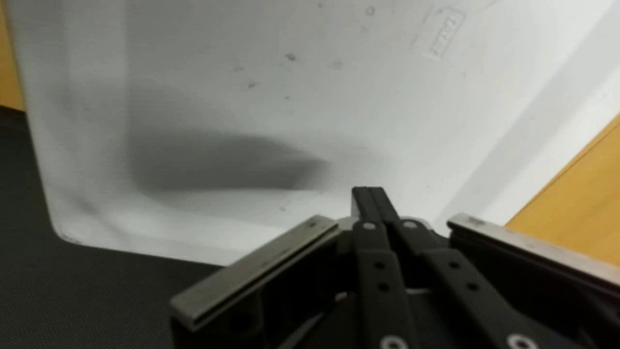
I need to know: is the point at (x=332, y=188) over 30 centimeters from the camera? Answer: No
How far is the white box at (x=271, y=106) from me, looking through this camera? Answer: About 16.7 centimeters
What depth would a depth sensor at the camera report for the point at (x=132, y=68)? Answer: About 15.4 centimeters
Estimate how far from the lens the point at (x=365, y=291) is. Answer: About 9.4 centimeters
Of the two, the point at (x=384, y=264) and the point at (x=338, y=71), which one is farther back? Answer: The point at (x=338, y=71)
farther from camera: the point at (x=388, y=310) than the point at (x=160, y=69)? Answer: No
Now find how far the white box at (x=271, y=106) is from the point at (x=365, y=291). Answer: About 10.2 centimeters
